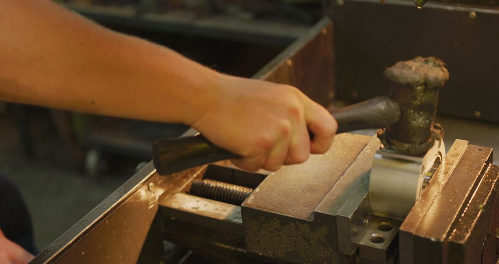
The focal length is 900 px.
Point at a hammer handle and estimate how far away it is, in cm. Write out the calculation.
Location: (212, 153)
Edges: (153, 159), (398, 109)
Size in the image = sqrt((398 - 153)^2 + (159 - 109)^2) = 250 px
True size ≈ 27.0 cm
Distance from the camera = focal length * true size / size in the image = 900 * 27.0 / 250 = 97.2 cm
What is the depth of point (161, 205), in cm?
123.5
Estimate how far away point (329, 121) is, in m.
0.976
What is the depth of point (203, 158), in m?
0.967
